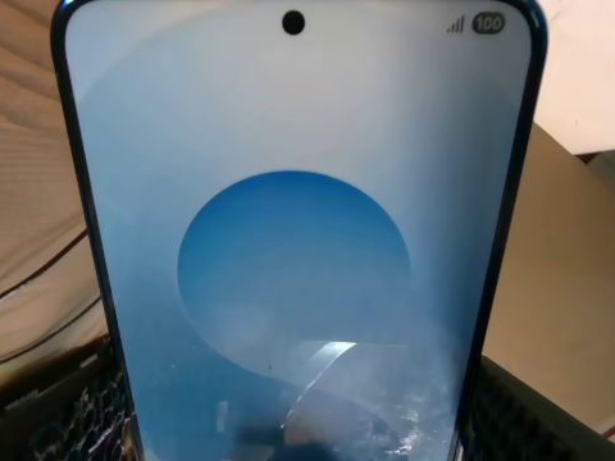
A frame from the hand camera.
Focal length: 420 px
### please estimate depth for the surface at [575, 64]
About 53.5 cm from the camera.

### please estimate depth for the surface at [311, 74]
About 6.5 cm from the camera.

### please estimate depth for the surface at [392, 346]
About 8.4 cm from the camera.

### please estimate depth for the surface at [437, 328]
About 8.2 cm from the camera.

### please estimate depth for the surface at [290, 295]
About 8.1 cm from the camera.

